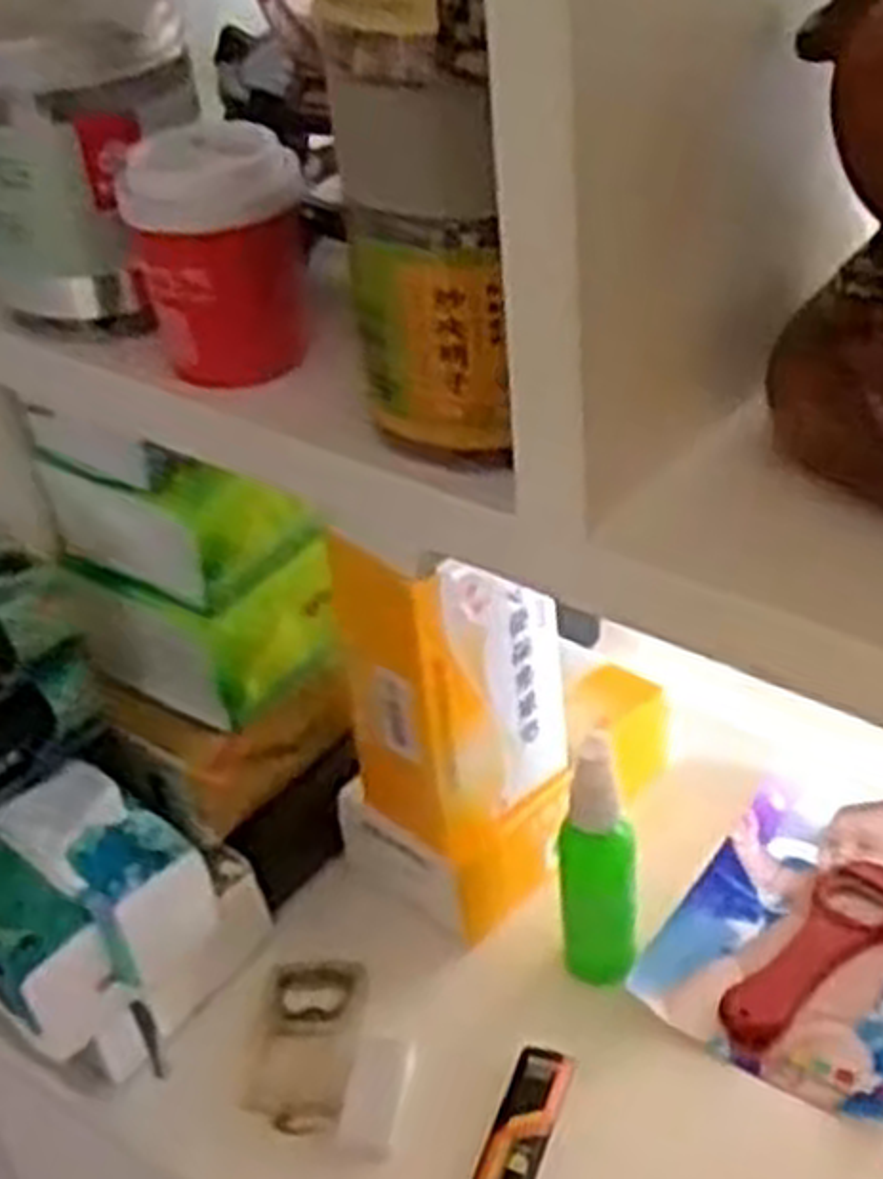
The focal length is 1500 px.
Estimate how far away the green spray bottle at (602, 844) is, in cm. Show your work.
Opposite edges: (597, 733), (596, 985)
Real span ≈ 10.7 cm
Apparent span = √((597 - 596)² + (985 - 733)²) = 252 px
Depth = focal length · real span / apparent span = 1500 · 10.7 / 252 = 63.7 cm
